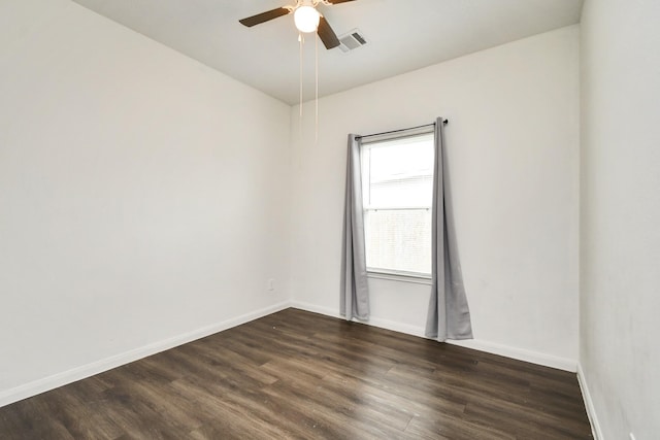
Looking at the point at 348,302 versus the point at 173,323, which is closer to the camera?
the point at 173,323

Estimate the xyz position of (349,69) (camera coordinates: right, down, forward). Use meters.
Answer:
(0.20, -1.57, 3.14)

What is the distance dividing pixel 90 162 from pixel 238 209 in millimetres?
1437

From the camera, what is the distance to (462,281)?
112 inches

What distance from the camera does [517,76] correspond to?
262 centimetres

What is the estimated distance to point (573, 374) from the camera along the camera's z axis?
2324 millimetres

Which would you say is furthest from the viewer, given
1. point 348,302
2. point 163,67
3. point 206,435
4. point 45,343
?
point 348,302

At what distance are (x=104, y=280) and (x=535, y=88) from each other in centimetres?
386

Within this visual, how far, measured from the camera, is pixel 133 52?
2.53 m

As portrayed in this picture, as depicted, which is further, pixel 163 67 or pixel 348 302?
pixel 348 302

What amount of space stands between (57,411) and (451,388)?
2.56 metres

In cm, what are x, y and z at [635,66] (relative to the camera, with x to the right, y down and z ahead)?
(113, -57, 112)

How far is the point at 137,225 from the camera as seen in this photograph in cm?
258

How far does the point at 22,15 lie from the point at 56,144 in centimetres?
83

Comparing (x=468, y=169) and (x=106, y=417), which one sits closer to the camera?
(x=106, y=417)

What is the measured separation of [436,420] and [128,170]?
291cm

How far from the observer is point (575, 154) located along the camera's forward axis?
237 cm

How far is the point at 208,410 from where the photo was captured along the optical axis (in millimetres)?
1886

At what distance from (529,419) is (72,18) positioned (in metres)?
4.08

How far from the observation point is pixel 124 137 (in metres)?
2.49

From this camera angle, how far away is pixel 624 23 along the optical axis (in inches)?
49.3

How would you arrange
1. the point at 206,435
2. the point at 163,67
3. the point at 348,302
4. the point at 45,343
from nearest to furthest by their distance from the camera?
the point at 206,435 < the point at 45,343 < the point at 163,67 < the point at 348,302

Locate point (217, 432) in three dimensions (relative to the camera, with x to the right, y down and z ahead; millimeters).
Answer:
(-633, 1191, 1692)
